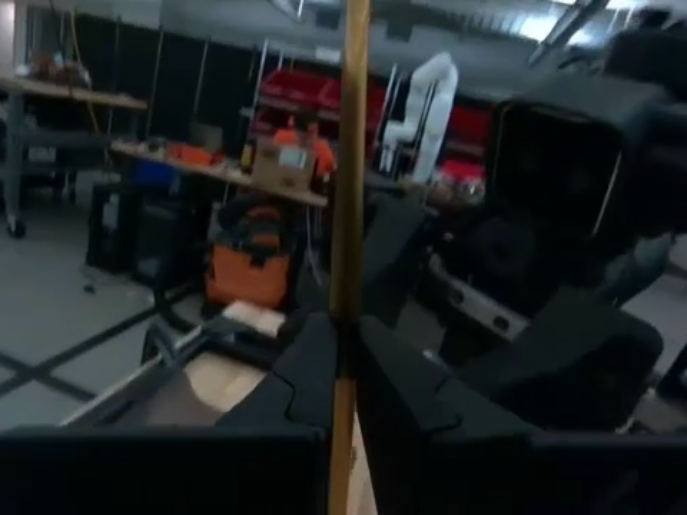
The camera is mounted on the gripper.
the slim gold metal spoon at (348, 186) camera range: 0.09 m
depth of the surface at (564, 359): 0.13 m
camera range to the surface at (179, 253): 2.78 m
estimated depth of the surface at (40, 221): 3.34 m
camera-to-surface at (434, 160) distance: 2.47 m
